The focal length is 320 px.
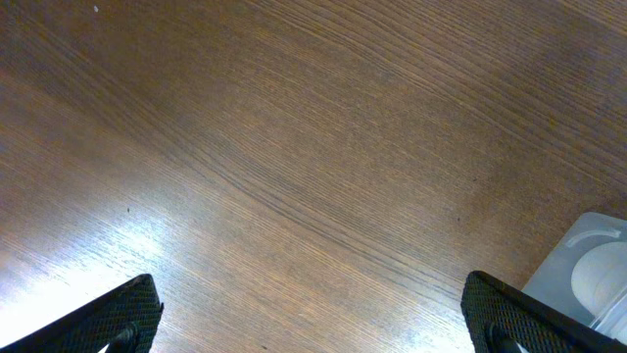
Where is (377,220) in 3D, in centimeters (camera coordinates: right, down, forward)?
(6.0, 4.1, 30.3)

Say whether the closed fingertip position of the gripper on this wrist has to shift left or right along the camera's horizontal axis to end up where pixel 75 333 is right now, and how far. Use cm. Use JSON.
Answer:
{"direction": "left", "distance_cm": 4.7}

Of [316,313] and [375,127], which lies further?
[316,313]

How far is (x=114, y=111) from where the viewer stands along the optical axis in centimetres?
32.5

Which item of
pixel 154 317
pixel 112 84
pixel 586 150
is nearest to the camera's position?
pixel 154 317

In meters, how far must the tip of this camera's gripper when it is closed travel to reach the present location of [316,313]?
0.26

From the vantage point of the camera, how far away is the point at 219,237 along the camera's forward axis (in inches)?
13.01

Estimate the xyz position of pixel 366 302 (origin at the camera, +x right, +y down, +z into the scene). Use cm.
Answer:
(5.2, 12.6, 31.8)

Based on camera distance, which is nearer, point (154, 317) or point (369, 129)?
point (154, 317)

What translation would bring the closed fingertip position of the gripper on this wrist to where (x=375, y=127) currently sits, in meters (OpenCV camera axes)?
(0.056, -0.078, 0.194)

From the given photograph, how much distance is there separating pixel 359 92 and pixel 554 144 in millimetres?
173

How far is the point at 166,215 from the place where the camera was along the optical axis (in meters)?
0.34

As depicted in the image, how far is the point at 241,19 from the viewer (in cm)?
29.2

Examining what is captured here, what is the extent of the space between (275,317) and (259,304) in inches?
0.87

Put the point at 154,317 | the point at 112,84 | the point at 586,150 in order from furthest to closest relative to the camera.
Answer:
1. the point at 112,84
2. the point at 586,150
3. the point at 154,317

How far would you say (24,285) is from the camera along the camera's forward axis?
1.250 feet

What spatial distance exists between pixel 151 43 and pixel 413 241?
0.32 metres

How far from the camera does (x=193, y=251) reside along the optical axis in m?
0.34

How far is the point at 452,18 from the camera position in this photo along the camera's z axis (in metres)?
0.27

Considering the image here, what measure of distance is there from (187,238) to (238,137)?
123 millimetres

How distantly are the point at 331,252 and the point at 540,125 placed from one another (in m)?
0.22

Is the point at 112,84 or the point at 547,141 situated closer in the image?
the point at 547,141

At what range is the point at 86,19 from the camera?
1.029ft

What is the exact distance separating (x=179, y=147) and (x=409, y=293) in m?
0.27

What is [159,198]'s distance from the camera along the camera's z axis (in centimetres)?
33.3

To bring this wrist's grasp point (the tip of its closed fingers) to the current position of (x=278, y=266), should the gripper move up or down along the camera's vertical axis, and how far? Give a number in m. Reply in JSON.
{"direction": "down", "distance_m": 0.057}

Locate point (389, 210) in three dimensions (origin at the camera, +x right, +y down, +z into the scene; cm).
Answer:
(7.0, 3.1, 30.0)
